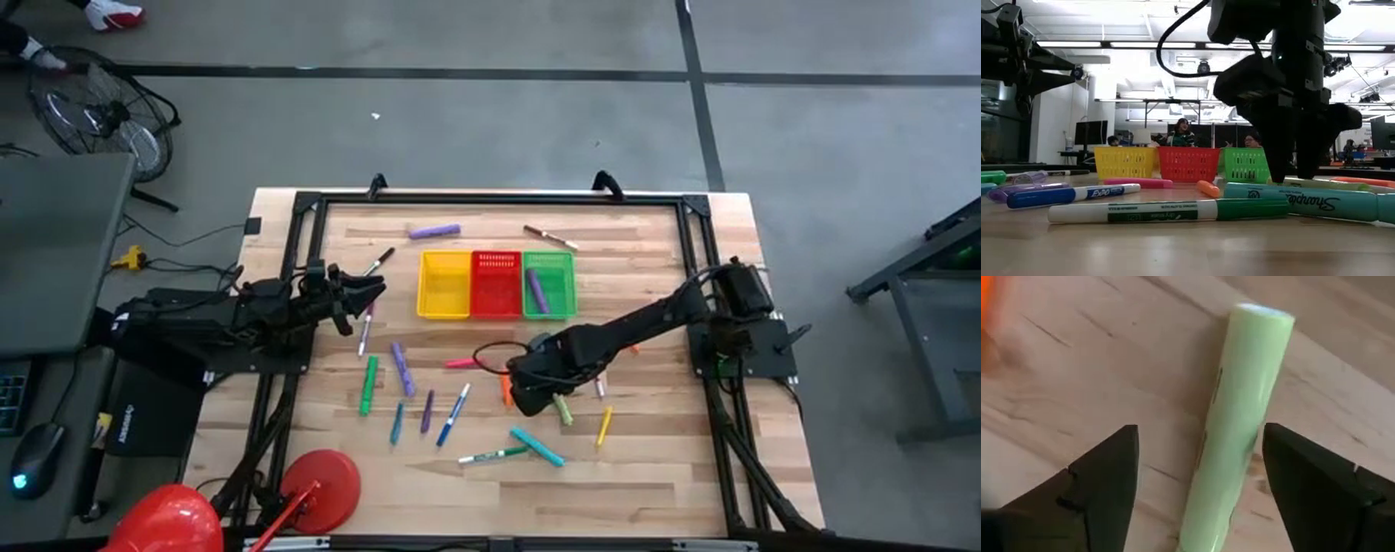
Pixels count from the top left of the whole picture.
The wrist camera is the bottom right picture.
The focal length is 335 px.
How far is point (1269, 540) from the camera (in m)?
0.137
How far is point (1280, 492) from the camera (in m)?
0.092
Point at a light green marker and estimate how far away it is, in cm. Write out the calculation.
Position in the image: (1235, 415)
Edge pixels: (1204, 432), (1255, 444)
Size in pixels = √((1255 − 1204)² + (444 − 432)²) = 52 px
Real size ≈ 1.7 cm
Depth = focal length × real size ÷ size in pixels = 335 × 1.7 ÷ 52 = 11.0 cm
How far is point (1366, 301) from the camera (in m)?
0.104
